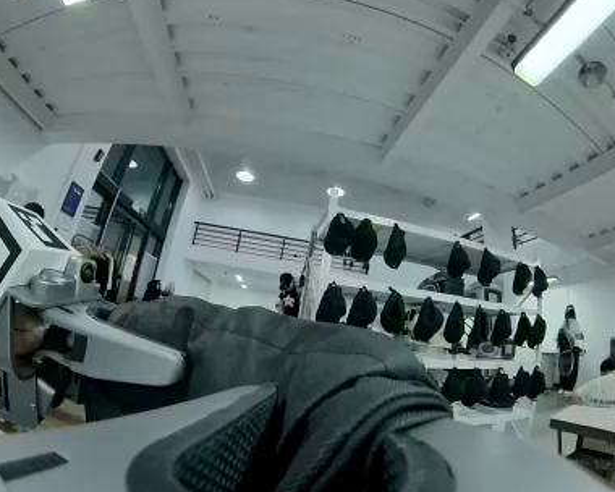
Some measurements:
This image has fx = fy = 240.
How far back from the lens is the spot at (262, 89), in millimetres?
approximately 1875mm
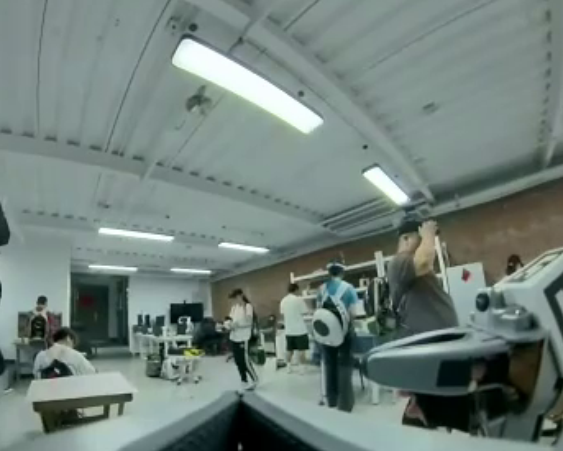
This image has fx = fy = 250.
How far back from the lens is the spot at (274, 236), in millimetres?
approximately 5302mm
